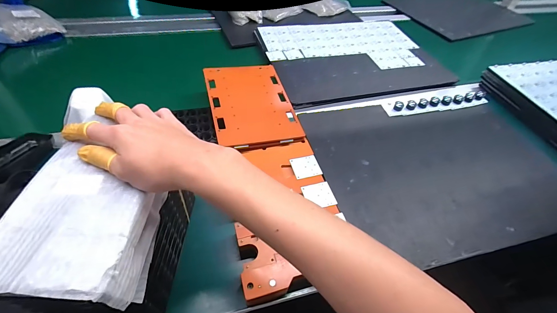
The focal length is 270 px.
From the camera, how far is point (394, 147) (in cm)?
54.8

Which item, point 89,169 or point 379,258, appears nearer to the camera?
point 379,258

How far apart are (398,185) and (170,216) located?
386mm

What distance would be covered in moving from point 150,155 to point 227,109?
11.19 inches

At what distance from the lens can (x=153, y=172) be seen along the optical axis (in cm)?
23.4

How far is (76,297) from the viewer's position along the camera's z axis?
0.629ft

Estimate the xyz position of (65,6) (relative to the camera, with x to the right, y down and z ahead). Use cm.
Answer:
(-76.4, -54.1, 95.4)

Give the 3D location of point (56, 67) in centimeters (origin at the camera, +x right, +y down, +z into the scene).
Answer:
(-66.1, -26.6, 79.0)

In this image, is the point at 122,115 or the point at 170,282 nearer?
the point at 122,115

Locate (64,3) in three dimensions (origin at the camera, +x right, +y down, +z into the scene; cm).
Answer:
(-77.2, -55.1, 95.6)

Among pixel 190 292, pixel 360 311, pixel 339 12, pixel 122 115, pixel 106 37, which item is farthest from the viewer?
pixel 339 12

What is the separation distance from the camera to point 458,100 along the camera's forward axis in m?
0.641

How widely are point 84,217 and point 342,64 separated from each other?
66.5 cm

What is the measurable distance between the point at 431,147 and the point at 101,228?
1.852ft

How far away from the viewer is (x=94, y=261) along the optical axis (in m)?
0.209

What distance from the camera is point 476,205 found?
470 millimetres

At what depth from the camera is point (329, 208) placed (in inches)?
16.51

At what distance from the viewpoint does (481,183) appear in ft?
1.617

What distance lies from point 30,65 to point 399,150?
1.002m

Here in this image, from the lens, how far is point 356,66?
71.1cm

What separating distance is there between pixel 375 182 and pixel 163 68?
765 millimetres

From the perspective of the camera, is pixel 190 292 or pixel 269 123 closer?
pixel 190 292

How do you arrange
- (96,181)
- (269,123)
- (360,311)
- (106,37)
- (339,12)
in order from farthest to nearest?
(339,12) → (106,37) → (269,123) → (96,181) → (360,311)
